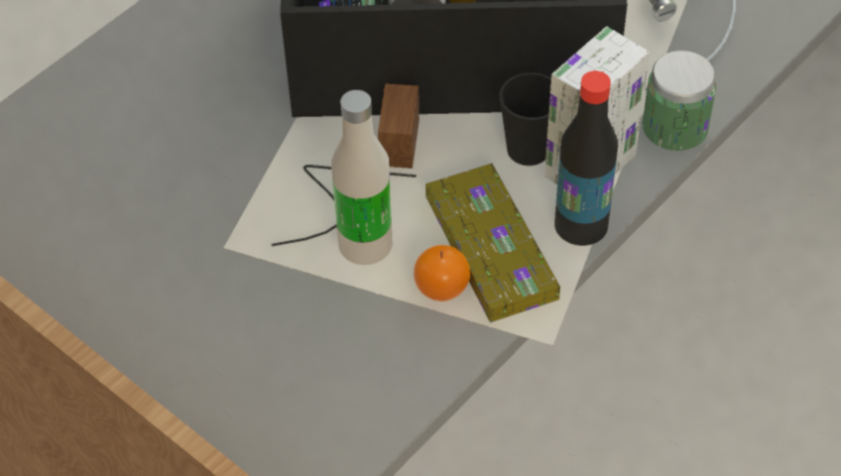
The camera's distance to the jar at pixel (679, 100) comes out to 1.81 metres.
The jar at pixel (679, 100) and the spot at (515, 399) are 1.07 metres apart.
The depth of the bottle at pixel (361, 185) is 1.68 metres.
Of the spot at (515, 399) and the spot at (207, 403), the one farther from the camera is the spot at (515, 399).
The cup at pixel (526, 117) lies at roughly 1.79 metres from the camera.
Straight-line distance, the cup at pixel (526, 117) to the bottle at pixel (361, 185): 0.22 metres.
From where the picture was taken, the spot at (360, 386) is about 1.69 metres away.
